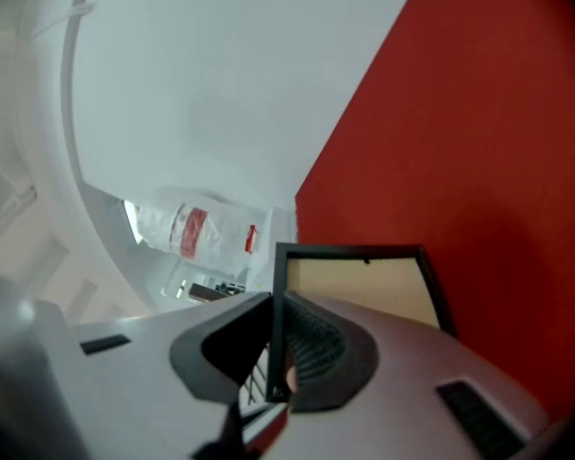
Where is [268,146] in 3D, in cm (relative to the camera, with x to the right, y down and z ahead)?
(-6.8, -30.4, 54.0)

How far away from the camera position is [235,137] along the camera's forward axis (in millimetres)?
511

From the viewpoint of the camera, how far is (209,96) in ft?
1.323

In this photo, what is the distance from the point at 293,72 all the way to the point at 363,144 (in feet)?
1.086

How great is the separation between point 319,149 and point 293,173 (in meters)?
0.135

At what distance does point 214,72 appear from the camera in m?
0.348

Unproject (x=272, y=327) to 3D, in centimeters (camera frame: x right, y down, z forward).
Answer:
(-1.0, 7.0, 10.8)

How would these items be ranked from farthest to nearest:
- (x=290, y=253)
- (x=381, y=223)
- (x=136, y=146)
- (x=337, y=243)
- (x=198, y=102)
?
(x=136, y=146) > (x=198, y=102) > (x=337, y=243) > (x=381, y=223) > (x=290, y=253)

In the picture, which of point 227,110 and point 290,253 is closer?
point 290,253

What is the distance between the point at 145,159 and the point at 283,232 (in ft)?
2.375

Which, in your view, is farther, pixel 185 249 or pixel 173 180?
pixel 173 180

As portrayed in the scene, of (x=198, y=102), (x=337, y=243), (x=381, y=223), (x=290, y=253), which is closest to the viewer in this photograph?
(x=290, y=253)

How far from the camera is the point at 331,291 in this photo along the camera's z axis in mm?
130

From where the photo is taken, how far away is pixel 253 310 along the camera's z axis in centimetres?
9.1

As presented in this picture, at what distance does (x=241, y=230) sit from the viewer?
1.859 ft

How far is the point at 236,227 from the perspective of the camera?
0.557 meters

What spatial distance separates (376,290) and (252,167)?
1.951ft

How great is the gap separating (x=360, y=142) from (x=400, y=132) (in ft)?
0.398

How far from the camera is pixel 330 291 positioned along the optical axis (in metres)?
0.130

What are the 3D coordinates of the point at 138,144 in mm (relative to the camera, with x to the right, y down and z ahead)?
(-671, -374, 493)

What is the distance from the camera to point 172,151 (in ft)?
1.745

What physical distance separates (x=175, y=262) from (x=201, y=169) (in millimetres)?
4321

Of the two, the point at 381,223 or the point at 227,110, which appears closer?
the point at 381,223
